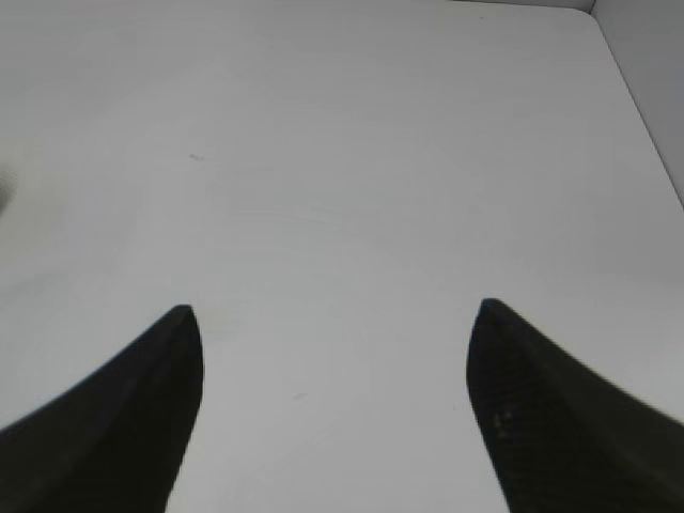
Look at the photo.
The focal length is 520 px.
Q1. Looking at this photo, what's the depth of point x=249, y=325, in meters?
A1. 0.351 m.

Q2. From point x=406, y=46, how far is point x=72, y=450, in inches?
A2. 21.6 in.

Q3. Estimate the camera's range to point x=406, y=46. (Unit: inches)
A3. 21.8 in.

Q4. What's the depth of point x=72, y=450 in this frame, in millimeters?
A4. 66 mm.

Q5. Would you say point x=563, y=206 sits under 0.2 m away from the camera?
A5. No.

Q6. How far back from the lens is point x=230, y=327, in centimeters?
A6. 34.9 cm.

